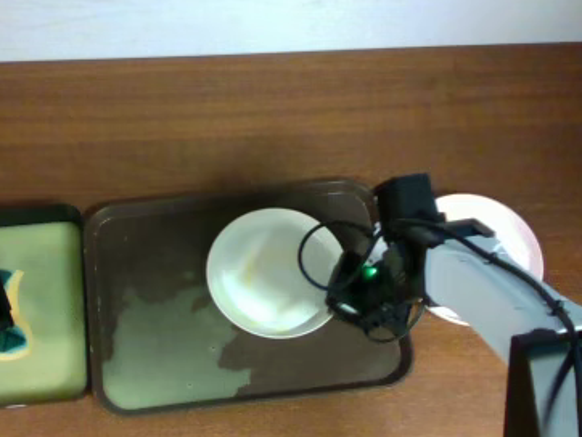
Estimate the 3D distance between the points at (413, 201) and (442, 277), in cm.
13.1
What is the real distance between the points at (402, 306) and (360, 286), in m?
0.054
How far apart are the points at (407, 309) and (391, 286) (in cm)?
9.3
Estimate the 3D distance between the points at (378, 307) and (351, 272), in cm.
5.4
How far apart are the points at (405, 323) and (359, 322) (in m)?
0.053
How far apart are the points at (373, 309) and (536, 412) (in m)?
0.358
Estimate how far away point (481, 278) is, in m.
0.591
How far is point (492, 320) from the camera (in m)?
0.570
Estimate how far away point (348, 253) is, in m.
0.852
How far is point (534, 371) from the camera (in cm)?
47.3
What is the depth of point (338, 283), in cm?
83.6
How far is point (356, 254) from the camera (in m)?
0.855
